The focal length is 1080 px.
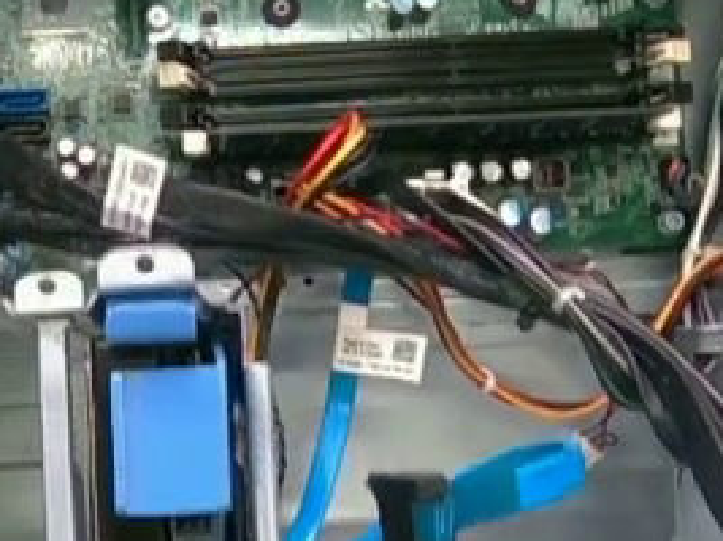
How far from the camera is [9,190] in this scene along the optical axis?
27.9 cm

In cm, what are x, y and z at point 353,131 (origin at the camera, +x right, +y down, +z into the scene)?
(-0.3, -3.5, 28.1)

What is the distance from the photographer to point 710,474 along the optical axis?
0.824 ft

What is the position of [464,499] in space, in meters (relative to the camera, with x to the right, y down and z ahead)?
(0.016, 0.036, 0.173)

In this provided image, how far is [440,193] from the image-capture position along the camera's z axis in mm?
316

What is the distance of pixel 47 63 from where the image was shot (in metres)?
0.33

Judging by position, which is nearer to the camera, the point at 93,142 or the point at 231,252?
the point at 231,252

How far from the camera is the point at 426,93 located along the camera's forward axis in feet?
1.12

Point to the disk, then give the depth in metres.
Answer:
[166,431], 0.190 metres

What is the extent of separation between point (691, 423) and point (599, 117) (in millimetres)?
101

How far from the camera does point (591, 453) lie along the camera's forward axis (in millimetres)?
359

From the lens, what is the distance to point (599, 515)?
0.36 metres

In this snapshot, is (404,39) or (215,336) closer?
(215,336)

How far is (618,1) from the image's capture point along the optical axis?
1.192 feet

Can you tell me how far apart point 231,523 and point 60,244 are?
106mm

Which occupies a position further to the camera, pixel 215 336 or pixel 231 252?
pixel 231 252

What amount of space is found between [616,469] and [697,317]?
2.36 inches

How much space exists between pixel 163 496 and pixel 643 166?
0.22m
